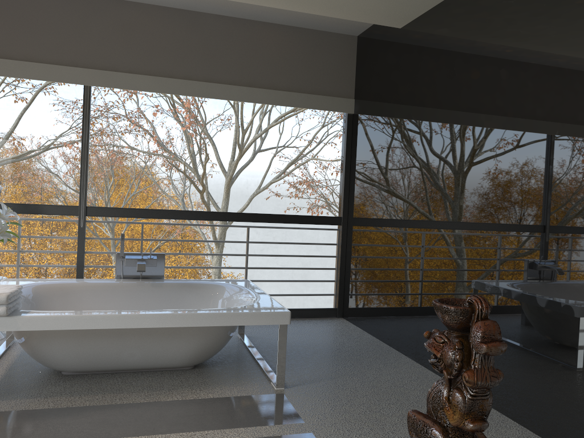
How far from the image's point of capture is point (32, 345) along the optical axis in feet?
10.3

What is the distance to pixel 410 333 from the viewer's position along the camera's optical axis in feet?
13.4

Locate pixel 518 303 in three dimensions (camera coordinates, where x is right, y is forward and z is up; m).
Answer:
(1.32, 2.94, -0.52)

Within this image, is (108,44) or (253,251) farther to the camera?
(253,251)

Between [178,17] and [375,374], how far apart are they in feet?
12.0

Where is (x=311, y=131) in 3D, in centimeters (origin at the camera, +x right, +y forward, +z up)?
(29, 758, 124)

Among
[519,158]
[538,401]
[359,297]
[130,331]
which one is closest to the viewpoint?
[538,401]

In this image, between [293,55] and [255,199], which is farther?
[255,199]

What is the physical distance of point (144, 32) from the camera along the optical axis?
473 cm

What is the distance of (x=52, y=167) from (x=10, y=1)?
234cm

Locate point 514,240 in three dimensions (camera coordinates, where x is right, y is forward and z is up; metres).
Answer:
(1.32, 2.99, -0.16)

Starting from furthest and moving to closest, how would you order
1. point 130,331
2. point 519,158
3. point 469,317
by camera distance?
point 130,331, point 519,158, point 469,317

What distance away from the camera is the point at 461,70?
3.56 meters

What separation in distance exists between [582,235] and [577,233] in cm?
3

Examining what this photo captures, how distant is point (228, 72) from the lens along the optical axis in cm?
497

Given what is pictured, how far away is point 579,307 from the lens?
2534mm

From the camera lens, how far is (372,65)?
4.96 m

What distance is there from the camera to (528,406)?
2831mm

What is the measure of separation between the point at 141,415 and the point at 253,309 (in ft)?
2.94

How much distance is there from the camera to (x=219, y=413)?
9.33ft

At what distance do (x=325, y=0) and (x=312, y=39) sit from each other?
1296 millimetres

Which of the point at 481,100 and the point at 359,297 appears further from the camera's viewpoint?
the point at 359,297

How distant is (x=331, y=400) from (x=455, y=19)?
2.77m
